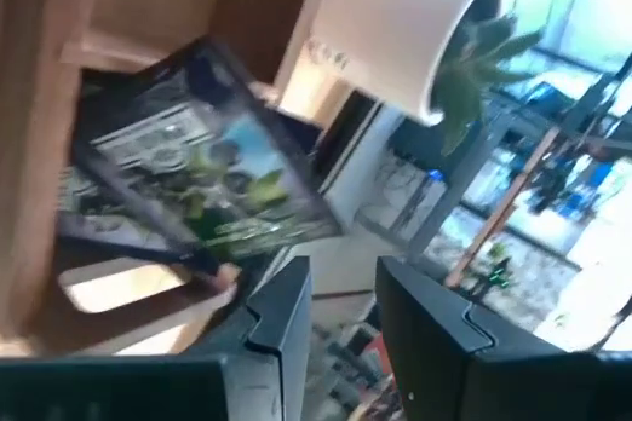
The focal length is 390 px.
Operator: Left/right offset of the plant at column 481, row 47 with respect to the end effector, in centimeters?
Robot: 7.0 cm to the right
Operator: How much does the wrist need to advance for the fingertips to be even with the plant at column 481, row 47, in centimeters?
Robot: approximately 10.2 cm
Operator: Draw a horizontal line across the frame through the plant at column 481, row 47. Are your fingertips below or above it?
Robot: below
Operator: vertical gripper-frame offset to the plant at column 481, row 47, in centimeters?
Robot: 6.1 cm up
